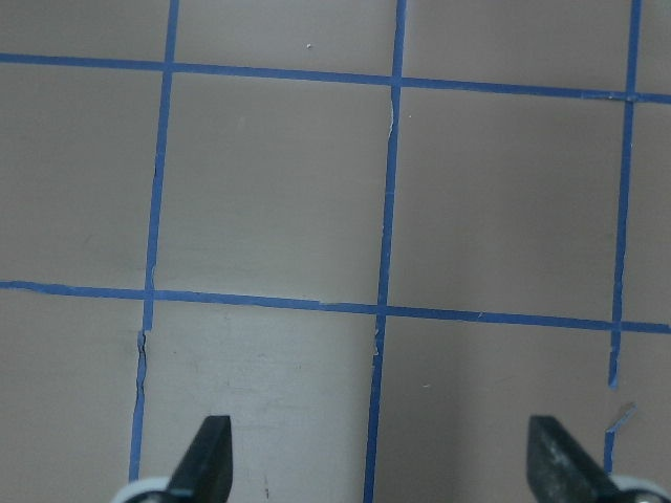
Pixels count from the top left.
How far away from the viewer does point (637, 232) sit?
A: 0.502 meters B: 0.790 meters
A
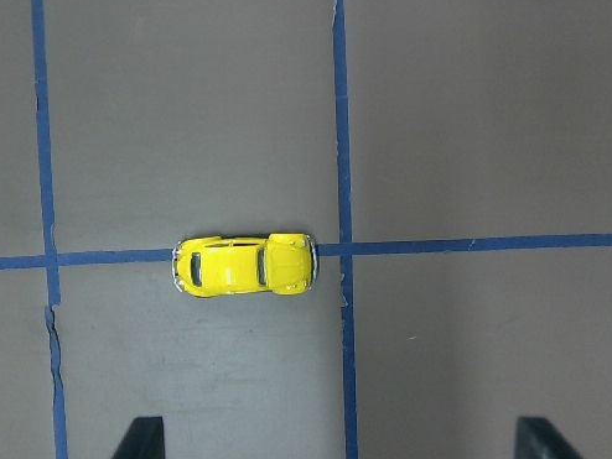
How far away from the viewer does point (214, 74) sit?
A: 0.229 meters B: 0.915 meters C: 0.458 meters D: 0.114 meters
C
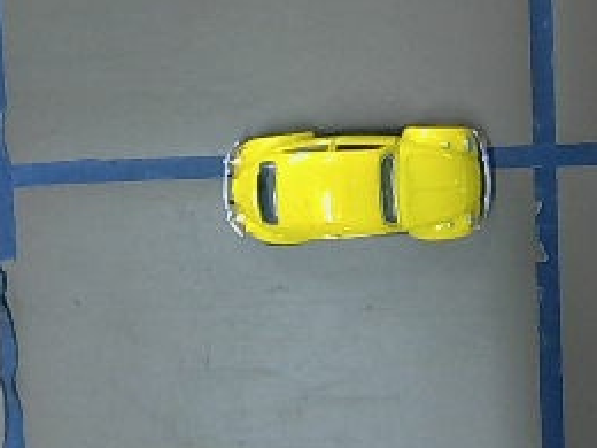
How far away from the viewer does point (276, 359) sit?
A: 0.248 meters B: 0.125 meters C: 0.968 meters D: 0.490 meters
D
